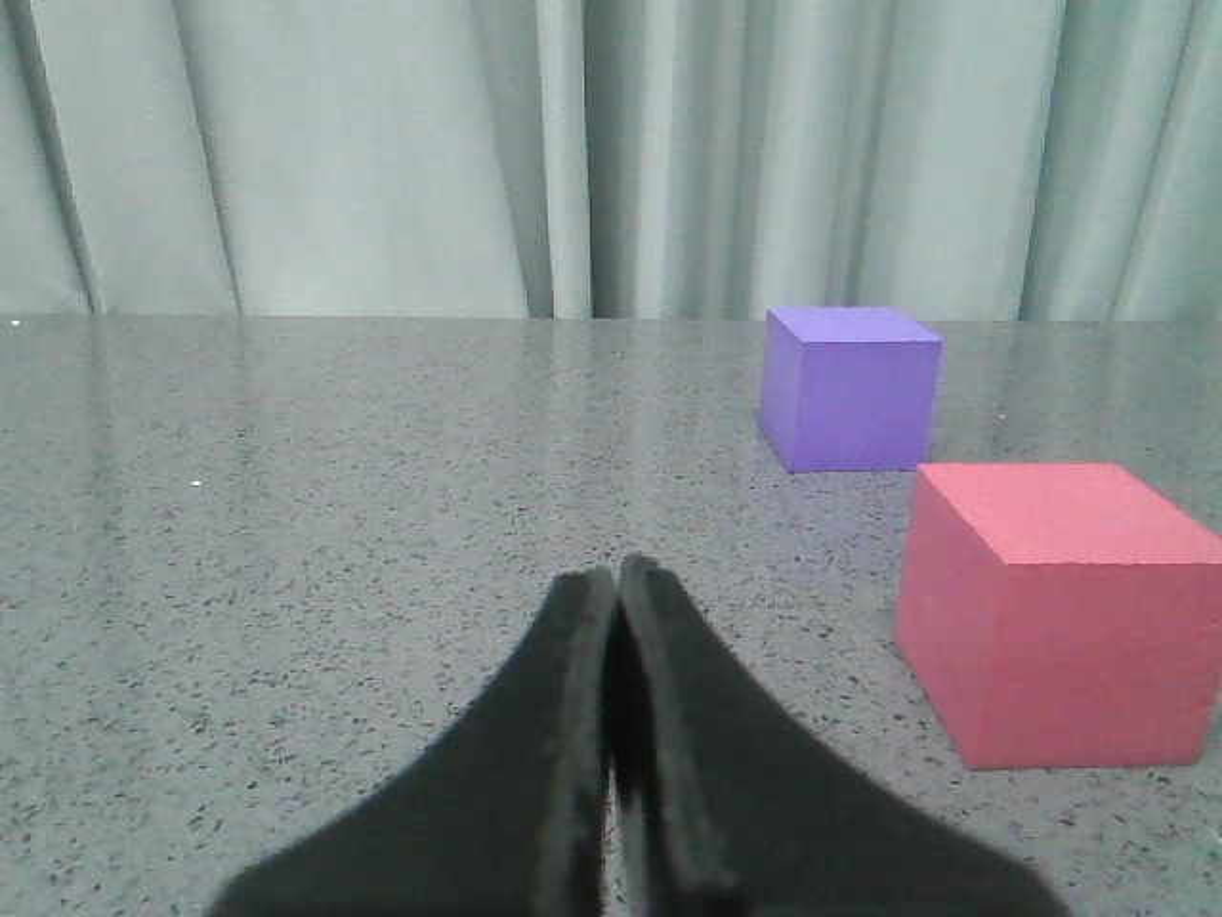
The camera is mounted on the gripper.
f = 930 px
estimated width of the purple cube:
79 millimetres.
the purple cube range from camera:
394 millimetres.
